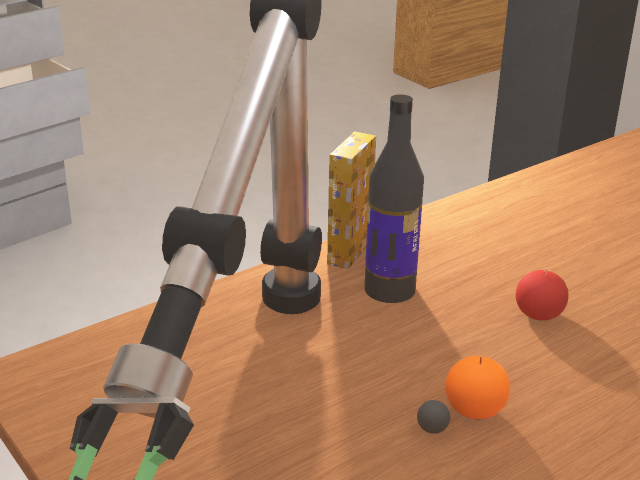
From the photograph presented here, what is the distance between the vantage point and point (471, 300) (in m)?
1.433

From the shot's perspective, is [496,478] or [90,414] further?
[496,478]

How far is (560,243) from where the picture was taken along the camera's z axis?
1.581m

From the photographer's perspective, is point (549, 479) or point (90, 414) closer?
point (90, 414)

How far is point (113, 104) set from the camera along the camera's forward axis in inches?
155.69

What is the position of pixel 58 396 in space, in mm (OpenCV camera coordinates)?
(-328, 196, 1230)

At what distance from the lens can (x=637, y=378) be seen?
4.198 feet

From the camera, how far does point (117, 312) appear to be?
2.680 m

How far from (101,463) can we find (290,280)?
15.20 inches

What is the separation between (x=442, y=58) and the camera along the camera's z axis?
4.121 m

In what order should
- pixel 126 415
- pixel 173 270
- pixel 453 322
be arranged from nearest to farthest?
pixel 173 270
pixel 126 415
pixel 453 322

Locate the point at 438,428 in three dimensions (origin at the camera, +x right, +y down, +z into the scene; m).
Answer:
(0.140, 0.223, 1.161)

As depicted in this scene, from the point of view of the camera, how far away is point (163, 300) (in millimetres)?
999

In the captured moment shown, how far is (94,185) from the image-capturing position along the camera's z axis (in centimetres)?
333.4

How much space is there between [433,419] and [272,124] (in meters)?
0.423

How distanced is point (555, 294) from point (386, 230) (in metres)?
0.248

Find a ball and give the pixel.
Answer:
[433,416]

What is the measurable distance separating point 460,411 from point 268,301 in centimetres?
34.4

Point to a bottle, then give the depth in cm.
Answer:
[394, 212], 134.9 cm
